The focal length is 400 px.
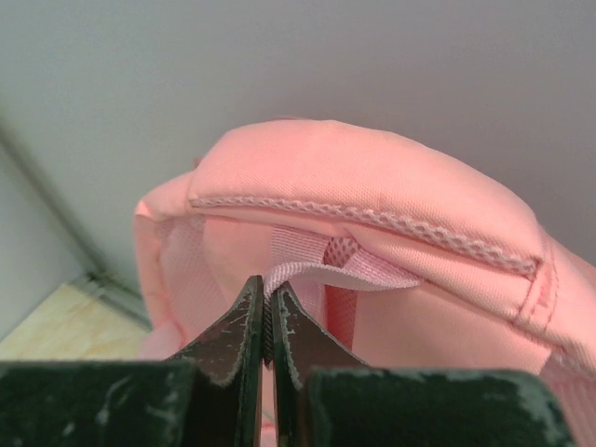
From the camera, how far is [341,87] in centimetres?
23.0

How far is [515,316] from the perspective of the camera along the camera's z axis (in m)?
0.134

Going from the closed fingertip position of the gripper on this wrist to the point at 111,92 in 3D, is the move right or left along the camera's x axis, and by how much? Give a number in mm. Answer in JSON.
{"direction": "left", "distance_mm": 150}

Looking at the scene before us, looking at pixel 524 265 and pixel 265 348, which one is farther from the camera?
pixel 524 265

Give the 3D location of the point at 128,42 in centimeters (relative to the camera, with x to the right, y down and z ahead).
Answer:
(-12.4, -13.2, 28.7)

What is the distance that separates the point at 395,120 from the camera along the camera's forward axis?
22.7 cm

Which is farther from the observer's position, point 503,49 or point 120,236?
point 120,236

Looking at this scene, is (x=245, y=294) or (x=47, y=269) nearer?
(x=245, y=294)

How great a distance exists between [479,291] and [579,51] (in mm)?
111

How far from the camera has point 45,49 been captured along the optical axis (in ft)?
1.133

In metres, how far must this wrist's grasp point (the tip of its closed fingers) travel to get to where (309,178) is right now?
0.042

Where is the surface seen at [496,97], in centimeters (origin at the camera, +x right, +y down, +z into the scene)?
(9.4, -5.9, 19.3)

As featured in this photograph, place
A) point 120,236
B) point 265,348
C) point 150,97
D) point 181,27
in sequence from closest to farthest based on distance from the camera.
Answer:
point 265,348, point 181,27, point 150,97, point 120,236

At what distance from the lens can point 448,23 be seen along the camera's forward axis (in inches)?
7.18

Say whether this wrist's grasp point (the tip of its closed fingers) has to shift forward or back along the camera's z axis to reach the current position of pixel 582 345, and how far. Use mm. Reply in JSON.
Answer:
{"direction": "back", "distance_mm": 20}

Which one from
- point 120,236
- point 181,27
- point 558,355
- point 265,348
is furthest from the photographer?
point 120,236

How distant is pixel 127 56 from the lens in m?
0.298

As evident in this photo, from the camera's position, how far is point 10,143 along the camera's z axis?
52.8cm

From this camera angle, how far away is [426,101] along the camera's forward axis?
0.696 ft

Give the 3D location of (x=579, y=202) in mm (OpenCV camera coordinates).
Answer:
(143, -11, 209)

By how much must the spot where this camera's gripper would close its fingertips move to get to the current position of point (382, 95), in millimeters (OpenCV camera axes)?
(56, -91, 73)

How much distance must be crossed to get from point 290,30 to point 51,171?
1.540 ft

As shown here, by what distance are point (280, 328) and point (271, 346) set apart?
0.049 ft

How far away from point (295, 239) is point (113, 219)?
0.469 metres

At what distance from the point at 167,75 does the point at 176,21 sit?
1.85 inches

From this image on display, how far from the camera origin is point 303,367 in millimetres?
71

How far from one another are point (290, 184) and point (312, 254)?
0.091ft
